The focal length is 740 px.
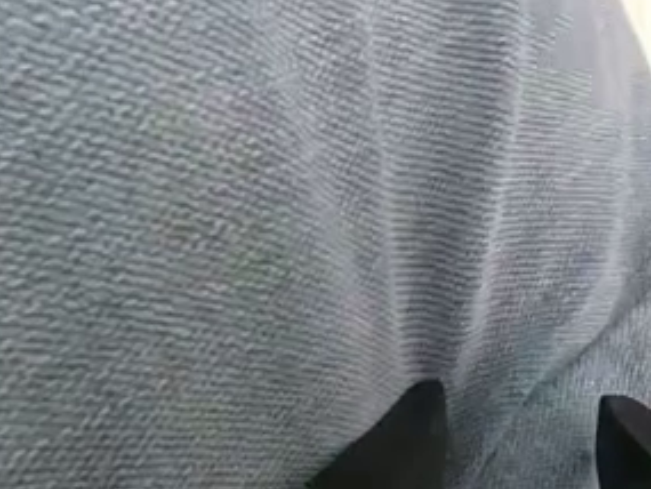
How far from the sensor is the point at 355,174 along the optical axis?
10.4cm

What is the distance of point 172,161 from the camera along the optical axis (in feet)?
0.29

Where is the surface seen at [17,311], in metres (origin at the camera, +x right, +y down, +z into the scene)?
(-0.031, 0.007, 0.080)

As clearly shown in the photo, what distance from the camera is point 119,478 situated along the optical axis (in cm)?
8.4

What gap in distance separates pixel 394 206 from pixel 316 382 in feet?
0.09

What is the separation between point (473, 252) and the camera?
110 millimetres

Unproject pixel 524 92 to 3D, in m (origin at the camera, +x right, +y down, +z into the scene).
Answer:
(0.031, -0.024, 0.115)

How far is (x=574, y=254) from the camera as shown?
0.12m

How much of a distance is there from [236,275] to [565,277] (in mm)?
56

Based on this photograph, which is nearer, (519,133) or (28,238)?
(28,238)

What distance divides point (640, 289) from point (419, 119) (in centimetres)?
5.5

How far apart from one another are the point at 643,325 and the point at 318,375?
6.5 cm

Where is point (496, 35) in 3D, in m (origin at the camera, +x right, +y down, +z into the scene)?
(0.026, -0.031, 0.111)

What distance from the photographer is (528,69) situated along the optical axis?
11.5cm

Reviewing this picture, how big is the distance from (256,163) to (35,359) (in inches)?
1.30

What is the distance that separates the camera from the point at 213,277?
91 millimetres

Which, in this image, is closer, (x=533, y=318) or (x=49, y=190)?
(x=49, y=190)

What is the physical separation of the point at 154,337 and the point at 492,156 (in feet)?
0.18

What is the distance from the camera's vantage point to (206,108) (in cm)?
9.2

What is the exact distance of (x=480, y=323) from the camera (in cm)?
11.0
